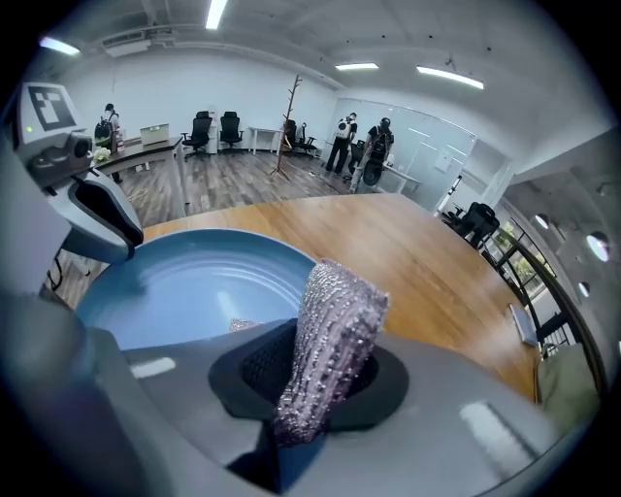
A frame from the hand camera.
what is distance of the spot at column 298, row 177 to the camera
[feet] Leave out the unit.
9.1
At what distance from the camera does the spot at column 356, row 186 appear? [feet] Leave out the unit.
8.1
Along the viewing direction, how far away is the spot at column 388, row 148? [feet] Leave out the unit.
6.1
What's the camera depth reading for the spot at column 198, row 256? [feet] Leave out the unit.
0.4
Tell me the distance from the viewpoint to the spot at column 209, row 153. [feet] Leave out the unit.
9.8
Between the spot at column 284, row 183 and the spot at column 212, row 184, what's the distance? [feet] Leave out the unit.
3.8
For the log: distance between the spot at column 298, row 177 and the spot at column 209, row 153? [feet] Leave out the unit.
8.7
